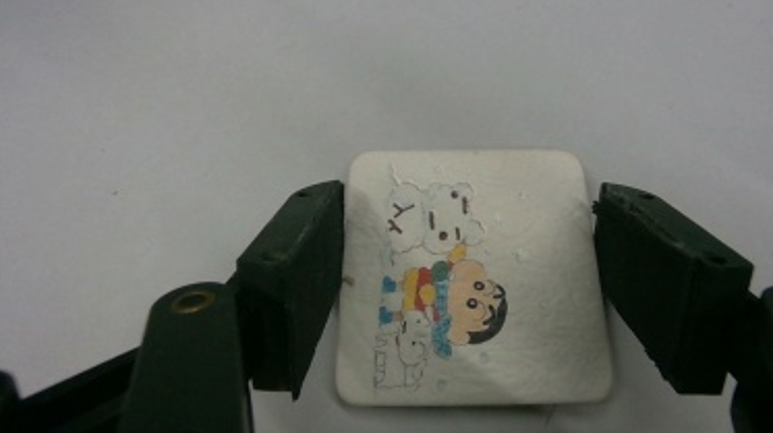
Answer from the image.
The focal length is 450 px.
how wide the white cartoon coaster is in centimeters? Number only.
4.9
